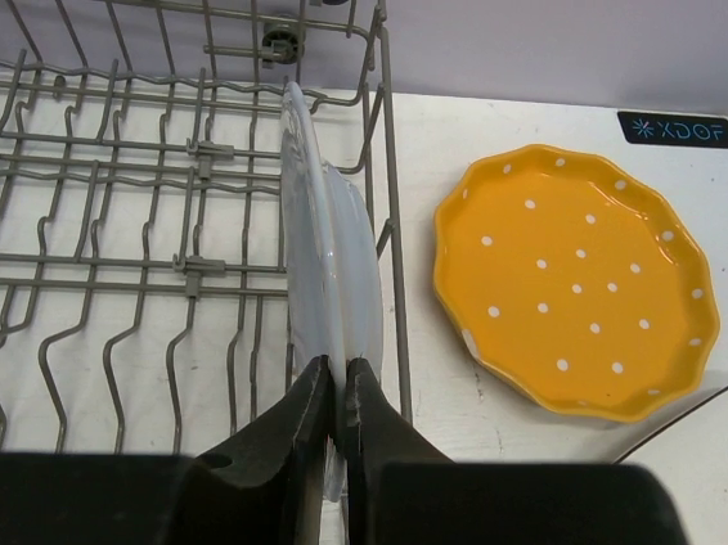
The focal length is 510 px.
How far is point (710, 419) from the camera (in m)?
0.32
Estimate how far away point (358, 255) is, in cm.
15.9
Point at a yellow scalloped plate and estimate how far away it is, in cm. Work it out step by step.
Location: (573, 282)
Endpoints: (448, 197), (703, 368)
Size in the image = sqrt((703 - 448)**2 + (368 - 197)**2) = 307 px
Physical size ~ 19.2 cm
Depth = focal length * physical size / size in the image = 510 * 19.2 / 307 = 31.9 cm
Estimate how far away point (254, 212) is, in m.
0.32
